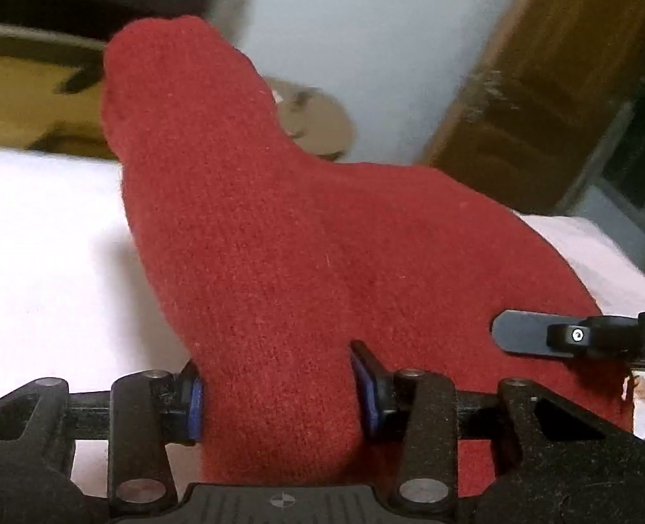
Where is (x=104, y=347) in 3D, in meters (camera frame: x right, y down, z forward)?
(-0.140, 0.057, 0.286)

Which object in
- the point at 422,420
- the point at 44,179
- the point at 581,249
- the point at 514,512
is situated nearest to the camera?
the point at 514,512

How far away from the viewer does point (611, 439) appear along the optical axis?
0.07 metres

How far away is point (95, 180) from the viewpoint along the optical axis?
423mm

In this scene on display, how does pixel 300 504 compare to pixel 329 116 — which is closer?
pixel 300 504

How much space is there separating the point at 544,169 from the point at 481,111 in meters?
0.52

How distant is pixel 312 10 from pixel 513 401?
1230 millimetres

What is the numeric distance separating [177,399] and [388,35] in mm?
1372

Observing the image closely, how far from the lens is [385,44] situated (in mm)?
1286

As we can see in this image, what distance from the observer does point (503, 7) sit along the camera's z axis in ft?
4.45

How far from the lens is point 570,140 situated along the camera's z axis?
1.76m

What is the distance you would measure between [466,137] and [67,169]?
1.36 m

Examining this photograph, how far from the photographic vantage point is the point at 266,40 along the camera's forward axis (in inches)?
44.25

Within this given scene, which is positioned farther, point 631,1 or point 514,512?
point 631,1

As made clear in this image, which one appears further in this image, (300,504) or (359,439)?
(359,439)

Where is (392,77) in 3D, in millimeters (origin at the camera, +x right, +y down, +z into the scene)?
(220, -557, 1381)

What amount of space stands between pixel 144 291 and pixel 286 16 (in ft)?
3.24

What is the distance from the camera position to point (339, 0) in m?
1.13

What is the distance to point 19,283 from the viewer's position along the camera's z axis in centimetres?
28.8

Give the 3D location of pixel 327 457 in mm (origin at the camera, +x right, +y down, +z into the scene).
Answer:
(2, 48, 112)

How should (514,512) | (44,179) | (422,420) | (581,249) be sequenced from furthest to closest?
1. (581,249)
2. (44,179)
3. (422,420)
4. (514,512)

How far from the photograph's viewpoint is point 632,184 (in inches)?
117.76

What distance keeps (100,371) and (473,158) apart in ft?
5.03
